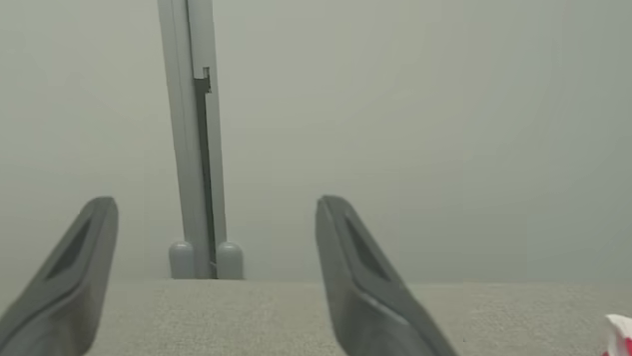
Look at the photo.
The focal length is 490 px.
Checking: how far is point (x=506, y=83) from my camera right now, in cm?
Approx. 66.9 cm
how far is point (x=602, y=232) from point (x=268, y=251) in real life
In cm, please.
Approx. 45.2 cm
Say how far point (x=275, y=226) is from point (x=2, y=267). In cm, please.
Approx. 46.0 cm
What is the distance between the camera and point (x=50, y=151), in cm?
Approx. 66.9 cm
Need depth of point (x=37, y=334) from the camera. In cm, please.
Approx. 6.6 cm
Find the depth of point (x=2, y=267). In cm, please.
Approx. 73.2 cm
Kindly provide the distance between point (x=506, y=83) and point (x=37, y=334). In cm, please.
Approx. 67.6 cm
Range to point (x=268, y=251), in cm?
Approx. 75.0 cm
